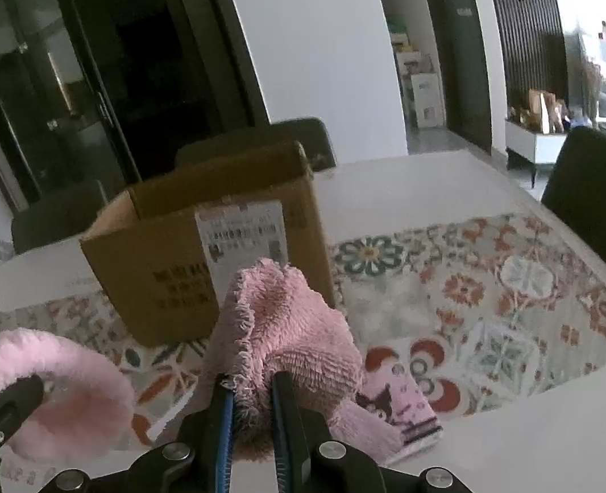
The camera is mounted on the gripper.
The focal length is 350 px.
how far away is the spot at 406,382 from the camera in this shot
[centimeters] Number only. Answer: 24.8
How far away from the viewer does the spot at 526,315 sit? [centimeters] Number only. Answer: 31.0
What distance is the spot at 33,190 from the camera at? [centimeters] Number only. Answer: 159.6
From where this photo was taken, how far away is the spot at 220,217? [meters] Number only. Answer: 0.292
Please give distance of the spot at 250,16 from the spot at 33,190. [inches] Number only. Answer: 60.5
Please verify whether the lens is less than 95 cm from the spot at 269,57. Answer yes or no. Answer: No.
